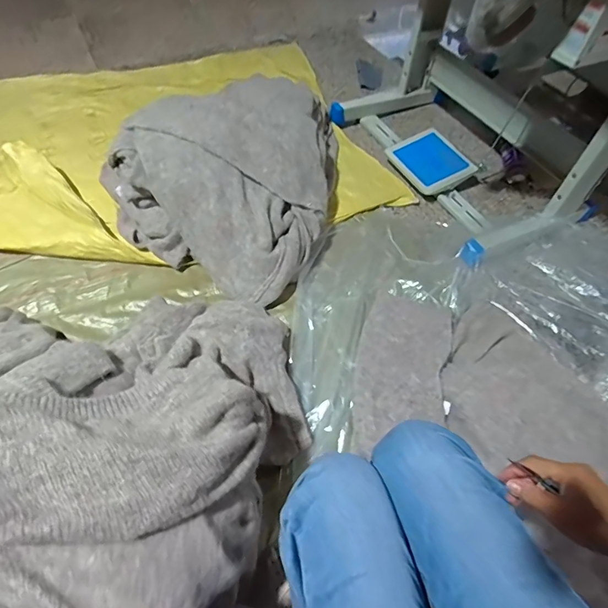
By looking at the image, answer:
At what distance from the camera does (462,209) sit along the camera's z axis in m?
1.246

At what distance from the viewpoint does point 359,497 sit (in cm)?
46.4

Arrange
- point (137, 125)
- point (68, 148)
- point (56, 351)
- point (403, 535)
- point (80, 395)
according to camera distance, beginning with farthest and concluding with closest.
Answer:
point (68, 148)
point (137, 125)
point (56, 351)
point (80, 395)
point (403, 535)

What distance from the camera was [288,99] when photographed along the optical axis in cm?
119.9

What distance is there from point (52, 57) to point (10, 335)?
151.8 cm

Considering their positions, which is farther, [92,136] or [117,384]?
[92,136]

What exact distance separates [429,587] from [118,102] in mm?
1744

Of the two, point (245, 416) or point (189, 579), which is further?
point (245, 416)

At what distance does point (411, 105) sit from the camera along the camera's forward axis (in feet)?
5.245

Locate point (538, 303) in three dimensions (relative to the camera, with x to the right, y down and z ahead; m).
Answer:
(0.608, -0.002, 1.080)

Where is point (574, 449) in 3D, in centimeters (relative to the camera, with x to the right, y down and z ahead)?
(53.6, 28.9, 82.7)

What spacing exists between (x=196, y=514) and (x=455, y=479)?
331mm

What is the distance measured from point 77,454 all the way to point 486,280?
0.994m

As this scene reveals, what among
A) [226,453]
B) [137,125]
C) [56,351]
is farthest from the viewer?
[137,125]

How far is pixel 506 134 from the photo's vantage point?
127.2 centimetres

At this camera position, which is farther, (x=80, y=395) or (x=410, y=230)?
(x=410, y=230)

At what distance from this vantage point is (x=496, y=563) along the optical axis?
436 mm

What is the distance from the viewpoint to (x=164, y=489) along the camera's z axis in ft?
1.727

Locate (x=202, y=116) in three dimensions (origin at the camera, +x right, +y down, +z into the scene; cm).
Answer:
(-26.2, -48.4, 107.6)

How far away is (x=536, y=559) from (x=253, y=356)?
597 mm

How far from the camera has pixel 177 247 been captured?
1101 mm

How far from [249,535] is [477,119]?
1352 millimetres

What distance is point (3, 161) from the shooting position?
120.9cm
